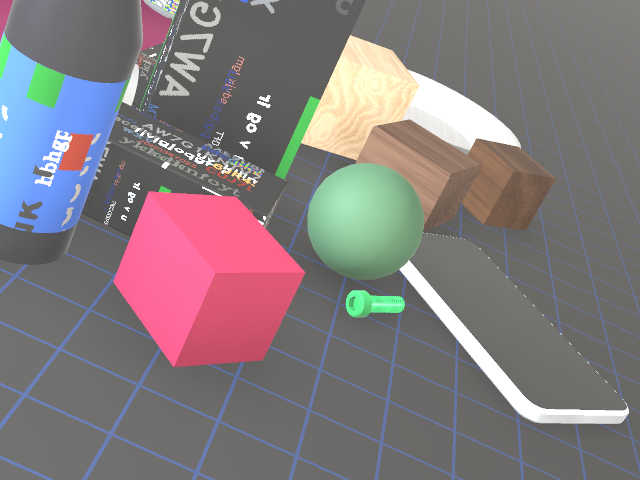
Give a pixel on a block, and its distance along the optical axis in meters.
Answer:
[206, 279], 0.362 meters

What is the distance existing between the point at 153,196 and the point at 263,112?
0.105m

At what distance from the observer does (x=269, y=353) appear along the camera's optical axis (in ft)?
1.349

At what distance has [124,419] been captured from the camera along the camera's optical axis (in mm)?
339

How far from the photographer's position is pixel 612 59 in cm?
144.5

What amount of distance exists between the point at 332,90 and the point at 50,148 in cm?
27.7

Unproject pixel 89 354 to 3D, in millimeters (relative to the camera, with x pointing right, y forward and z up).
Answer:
(-82, 362, -41)

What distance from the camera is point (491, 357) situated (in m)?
0.472

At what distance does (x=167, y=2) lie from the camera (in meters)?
0.706

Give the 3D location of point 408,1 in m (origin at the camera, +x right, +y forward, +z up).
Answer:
(0.103, 1.179, 0.277)

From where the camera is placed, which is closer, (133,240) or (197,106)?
(133,240)

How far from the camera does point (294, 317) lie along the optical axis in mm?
445

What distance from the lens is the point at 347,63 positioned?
611 mm

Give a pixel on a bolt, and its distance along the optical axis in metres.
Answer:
(372, 304), 0.467 metres

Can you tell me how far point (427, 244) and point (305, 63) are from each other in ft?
0.455

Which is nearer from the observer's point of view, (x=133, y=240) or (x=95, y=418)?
(x=95, y=418)

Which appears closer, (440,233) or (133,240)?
(133,240)

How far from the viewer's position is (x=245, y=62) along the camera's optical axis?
0.464 meters
